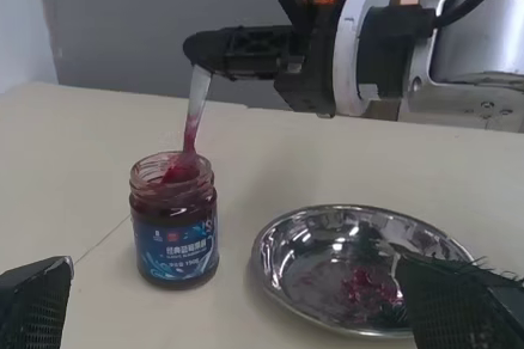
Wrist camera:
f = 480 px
Now determine: the dark jam @ (174, 208) or the round steel dish, which is farther from the camera? Tell me briefly. Answer: Probably the round steel dish.
The dark jam @ (174, 208) — real length? Tell me briefly. Answer: About 90 millimeters, I think.
Not the length, the width: how wide is the dark jam @ (174, 208)? Tell me briefly. Answer: Looks like 52 millimeters.
